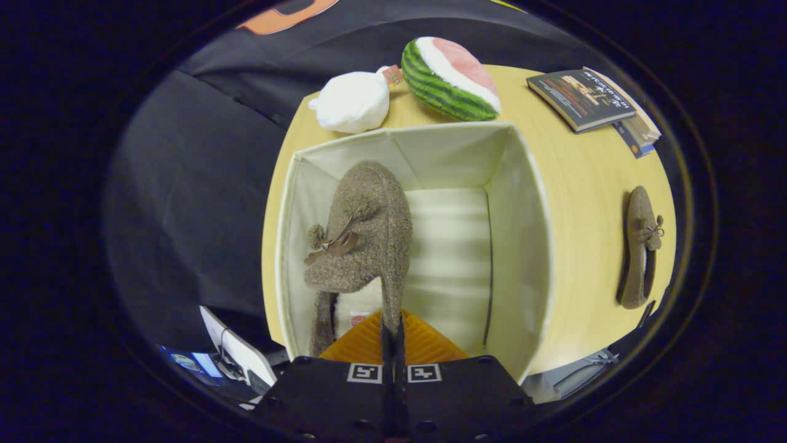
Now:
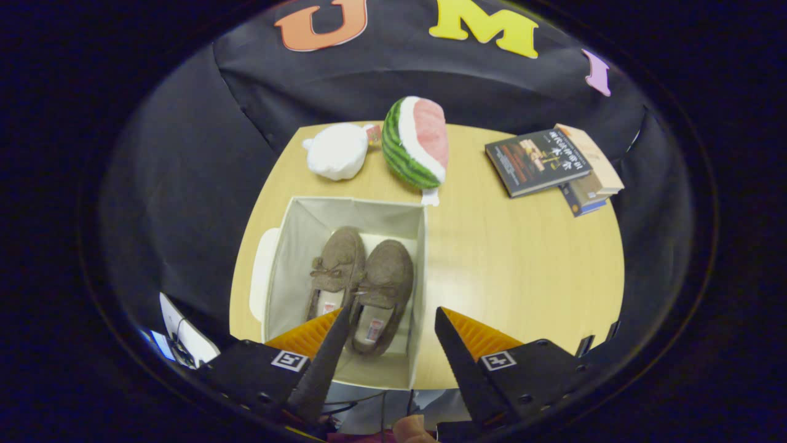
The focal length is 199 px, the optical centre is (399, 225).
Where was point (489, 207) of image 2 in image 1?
[557, 142]
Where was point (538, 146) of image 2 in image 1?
[582, 83]
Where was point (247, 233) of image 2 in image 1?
[267, 220]
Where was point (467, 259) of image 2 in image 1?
[550, 213]
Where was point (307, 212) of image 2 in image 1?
[320, 171]
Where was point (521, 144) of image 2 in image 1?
[564, 79]
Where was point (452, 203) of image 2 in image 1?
hidden
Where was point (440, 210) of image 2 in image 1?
hidden
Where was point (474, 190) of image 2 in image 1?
[534, 126]
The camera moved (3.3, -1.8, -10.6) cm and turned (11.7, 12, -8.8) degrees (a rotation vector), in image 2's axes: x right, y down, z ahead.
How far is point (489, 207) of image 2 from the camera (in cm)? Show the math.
In image 1: (557, 142)
Lens distortion: too large to triangulate
Depth by eye ≈ 42.2 cm
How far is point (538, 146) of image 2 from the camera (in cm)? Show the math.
In image 1: (582, 83)
Lens distortion: too large to triangulate
Depth by eye ≈ 38.9 cm
